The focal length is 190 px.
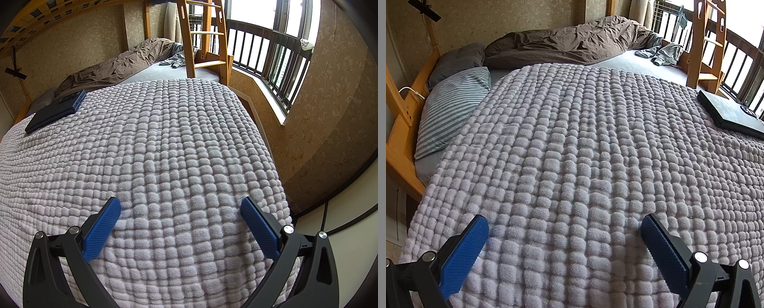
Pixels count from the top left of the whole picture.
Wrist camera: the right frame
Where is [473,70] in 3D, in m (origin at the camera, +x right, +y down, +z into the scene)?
(-0.601, -0.522, 0.920)

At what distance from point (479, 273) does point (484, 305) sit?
2.1 cm

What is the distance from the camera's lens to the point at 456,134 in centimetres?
15.6

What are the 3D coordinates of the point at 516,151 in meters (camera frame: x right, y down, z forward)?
(-0.046, -0.002, 0.142)

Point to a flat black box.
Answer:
[733, 115]

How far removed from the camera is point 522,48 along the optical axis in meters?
1.174

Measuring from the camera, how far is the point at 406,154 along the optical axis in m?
0.542

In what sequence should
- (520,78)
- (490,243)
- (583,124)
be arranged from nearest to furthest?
1. (490,243)
2. (583,124)
3. (520,78)

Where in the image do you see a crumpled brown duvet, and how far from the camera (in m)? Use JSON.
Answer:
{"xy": [571, 43], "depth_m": 1.316}

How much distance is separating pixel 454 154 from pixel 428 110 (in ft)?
2.652

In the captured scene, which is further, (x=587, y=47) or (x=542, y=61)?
(x=587, y=47)

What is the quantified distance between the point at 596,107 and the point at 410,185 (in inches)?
30.01

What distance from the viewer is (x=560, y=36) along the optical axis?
54.20 inches

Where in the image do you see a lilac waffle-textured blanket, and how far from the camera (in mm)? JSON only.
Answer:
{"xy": [580, 153], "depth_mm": 143}

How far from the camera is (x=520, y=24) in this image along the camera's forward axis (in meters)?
1.639

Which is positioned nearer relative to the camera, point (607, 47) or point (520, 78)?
point (520, 78)

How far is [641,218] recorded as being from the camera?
0.364 ft

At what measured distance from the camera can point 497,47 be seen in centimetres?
121.8

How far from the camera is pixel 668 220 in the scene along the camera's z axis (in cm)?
11.0

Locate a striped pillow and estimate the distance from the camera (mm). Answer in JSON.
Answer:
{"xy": [454, 107], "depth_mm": 659}

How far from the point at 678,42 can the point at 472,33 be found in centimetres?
235.2
